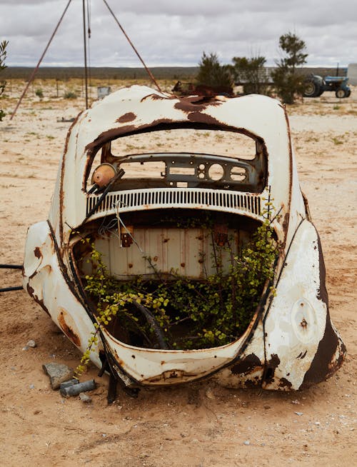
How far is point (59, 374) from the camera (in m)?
3.943
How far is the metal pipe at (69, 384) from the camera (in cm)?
385.6
